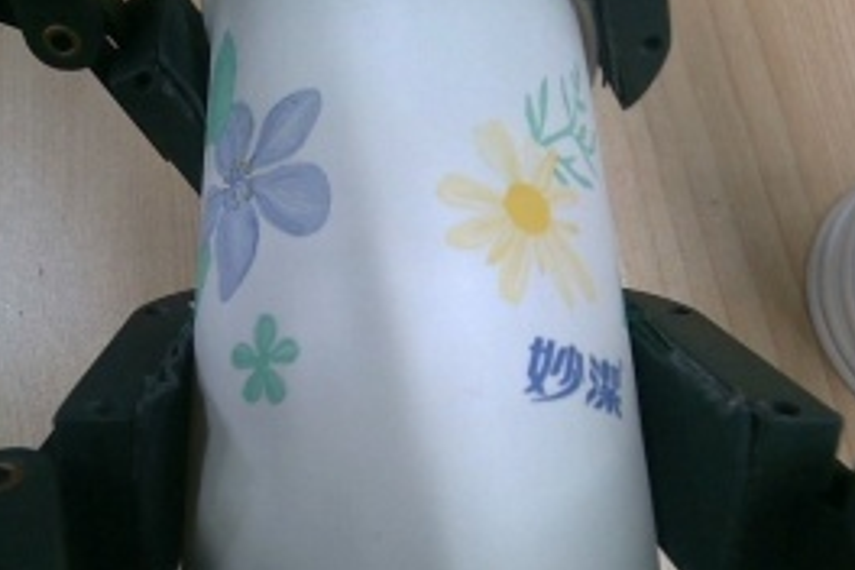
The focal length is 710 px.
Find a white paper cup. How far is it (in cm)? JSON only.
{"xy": [425, 467], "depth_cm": 6.2}
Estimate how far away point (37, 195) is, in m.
0.19
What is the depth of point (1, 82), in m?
0.19
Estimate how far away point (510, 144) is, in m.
0.07
